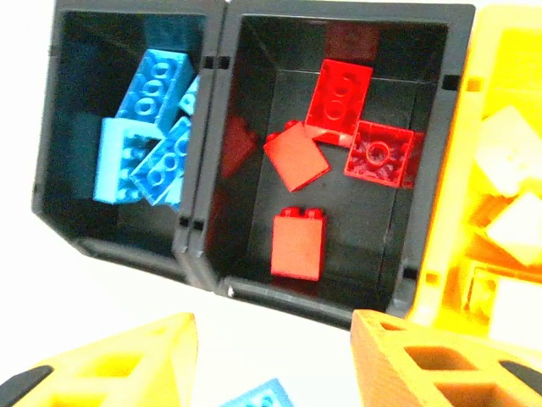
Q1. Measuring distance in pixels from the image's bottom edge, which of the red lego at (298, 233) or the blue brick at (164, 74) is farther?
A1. the blue brick

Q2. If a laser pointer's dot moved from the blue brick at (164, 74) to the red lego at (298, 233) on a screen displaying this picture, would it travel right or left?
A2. right

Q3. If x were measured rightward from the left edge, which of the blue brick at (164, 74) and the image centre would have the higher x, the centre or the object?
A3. the centre

